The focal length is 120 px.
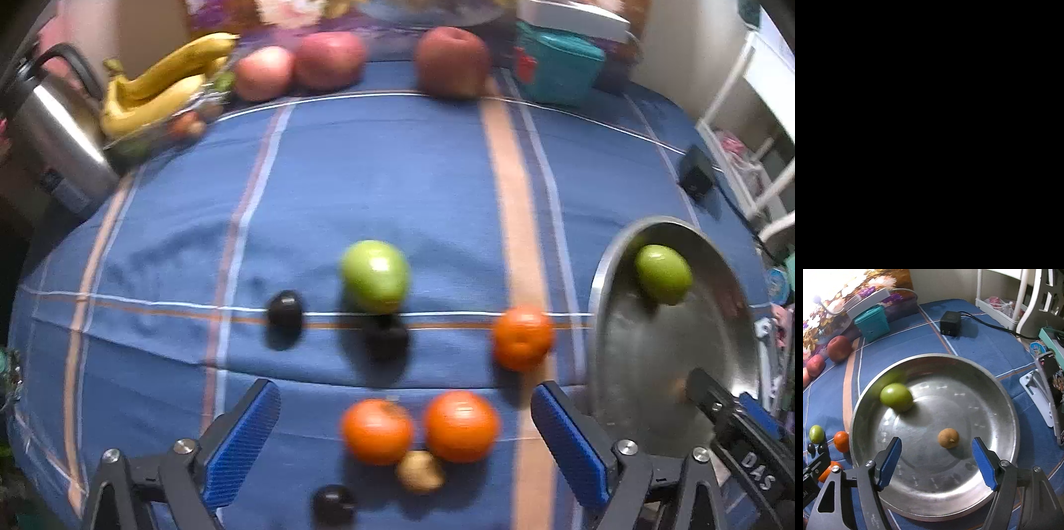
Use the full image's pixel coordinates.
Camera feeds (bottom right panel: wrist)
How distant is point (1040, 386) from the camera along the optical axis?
0.161 meters

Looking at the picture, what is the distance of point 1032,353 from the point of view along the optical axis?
224mm

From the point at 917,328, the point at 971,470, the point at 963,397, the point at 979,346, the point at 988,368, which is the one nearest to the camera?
the point at 971,470

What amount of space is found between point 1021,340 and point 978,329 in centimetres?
12.4

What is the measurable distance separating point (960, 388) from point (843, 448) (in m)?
0.215

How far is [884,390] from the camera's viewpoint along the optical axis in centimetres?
16.8

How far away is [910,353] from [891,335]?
0.357 ft

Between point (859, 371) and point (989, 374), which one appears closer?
point (989, 374)

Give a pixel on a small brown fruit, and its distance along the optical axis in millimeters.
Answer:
[948,438], 139 millimeters

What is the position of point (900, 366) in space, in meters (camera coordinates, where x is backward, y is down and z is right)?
(-0.187, -0.053, -0.053)

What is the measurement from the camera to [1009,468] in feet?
0.198

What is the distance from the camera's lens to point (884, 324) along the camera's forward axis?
26.1cm

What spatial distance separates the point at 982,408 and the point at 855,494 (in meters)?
0.258

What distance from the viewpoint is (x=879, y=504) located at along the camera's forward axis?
0.038 meters

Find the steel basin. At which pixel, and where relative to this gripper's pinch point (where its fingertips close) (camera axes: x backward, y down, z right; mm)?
(1002, 389), offset (-22, -59, 91)

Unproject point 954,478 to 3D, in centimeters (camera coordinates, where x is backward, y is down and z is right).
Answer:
(-13.7, 10.4, 2.7)

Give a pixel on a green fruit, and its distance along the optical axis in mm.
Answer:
[896,400], 161 mm

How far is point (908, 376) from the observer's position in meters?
0.197

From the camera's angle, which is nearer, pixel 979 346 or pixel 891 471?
pixel 891 471

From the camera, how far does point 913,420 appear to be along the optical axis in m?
0.179
